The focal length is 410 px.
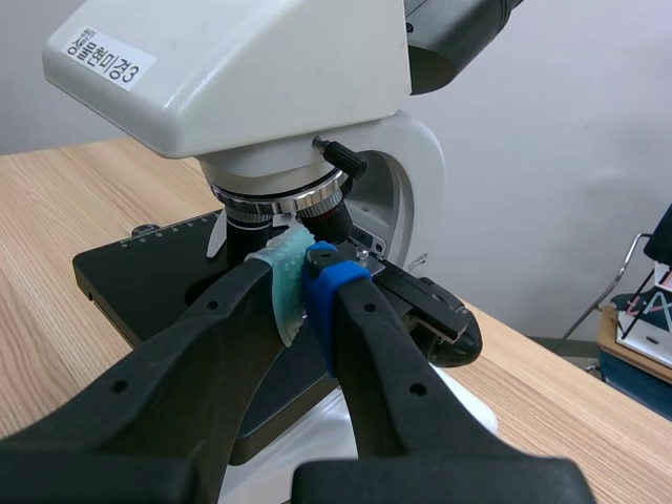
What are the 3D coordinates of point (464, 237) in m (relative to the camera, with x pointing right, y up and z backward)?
(0.399, 0.039, -1.346)

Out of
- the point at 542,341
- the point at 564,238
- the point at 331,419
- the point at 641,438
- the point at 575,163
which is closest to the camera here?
the point at 331,419

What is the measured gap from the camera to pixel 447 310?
221 millimetres

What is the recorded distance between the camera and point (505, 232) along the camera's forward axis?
1294 mm

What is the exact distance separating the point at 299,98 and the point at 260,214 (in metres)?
0.057

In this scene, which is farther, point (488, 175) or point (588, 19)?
point (488, 175)

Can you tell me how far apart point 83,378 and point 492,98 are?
3.622 ft

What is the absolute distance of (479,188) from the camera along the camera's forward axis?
124.4 cm

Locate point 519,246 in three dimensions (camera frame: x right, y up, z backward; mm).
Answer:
(561, 11, -1304)

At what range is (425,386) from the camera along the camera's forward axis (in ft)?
0.220

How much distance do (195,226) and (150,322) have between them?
3.06 inches

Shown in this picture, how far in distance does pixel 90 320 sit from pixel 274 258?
383 millimetres

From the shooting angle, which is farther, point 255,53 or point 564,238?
point 564,238

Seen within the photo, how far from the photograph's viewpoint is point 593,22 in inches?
37.66

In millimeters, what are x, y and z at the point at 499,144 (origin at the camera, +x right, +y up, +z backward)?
(443, 299, -1159)

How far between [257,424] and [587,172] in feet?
4.117

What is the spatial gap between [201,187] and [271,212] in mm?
546

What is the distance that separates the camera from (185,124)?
4.38 inches

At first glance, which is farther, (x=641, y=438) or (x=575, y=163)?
(x=575, y=163)

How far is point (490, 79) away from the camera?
3.521 ft

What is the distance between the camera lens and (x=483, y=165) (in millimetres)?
1204

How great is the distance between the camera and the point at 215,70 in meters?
0.112

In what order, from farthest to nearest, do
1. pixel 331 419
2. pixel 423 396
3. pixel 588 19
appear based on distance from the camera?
pixel 588 19 → pixel 331 419 → pixel 423 396
